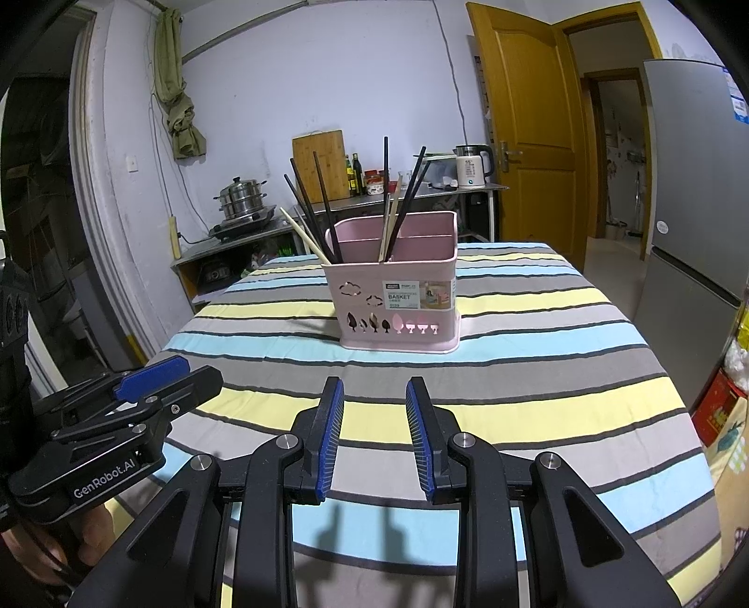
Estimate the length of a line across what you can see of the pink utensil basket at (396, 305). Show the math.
Real size ≈ 13.7 cm
Edge pixels: (329, 285), (454, 281)
Apparent size = sqrt((454 - 329)^2 + (285 - 281)^2) = 125 px
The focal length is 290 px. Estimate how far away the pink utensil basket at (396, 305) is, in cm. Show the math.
Depth = focal length * real size / apparent size = 290 * 13.7 / 125 = 31.8 cm
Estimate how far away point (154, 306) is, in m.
1.106
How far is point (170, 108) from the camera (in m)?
1.098
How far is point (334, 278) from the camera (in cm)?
31.3
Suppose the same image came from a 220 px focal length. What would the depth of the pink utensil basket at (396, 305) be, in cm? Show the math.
Depth = focal length * real size / apparent size = 220 * 13.7 / 125 = 24.1 cm
